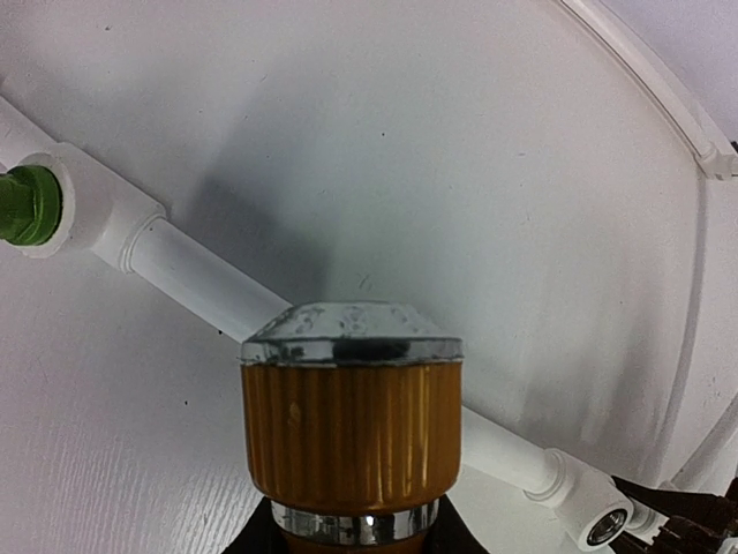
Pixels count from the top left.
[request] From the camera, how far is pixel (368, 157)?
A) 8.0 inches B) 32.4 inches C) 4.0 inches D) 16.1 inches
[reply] A
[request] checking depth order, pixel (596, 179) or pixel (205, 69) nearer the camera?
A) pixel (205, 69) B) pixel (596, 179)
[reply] A
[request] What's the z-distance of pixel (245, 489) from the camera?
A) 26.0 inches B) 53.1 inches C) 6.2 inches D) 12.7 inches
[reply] C
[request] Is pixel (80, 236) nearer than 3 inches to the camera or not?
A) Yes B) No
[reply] B
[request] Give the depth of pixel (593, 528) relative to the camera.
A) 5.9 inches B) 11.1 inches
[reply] A
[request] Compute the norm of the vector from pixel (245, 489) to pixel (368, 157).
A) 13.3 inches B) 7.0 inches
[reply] B
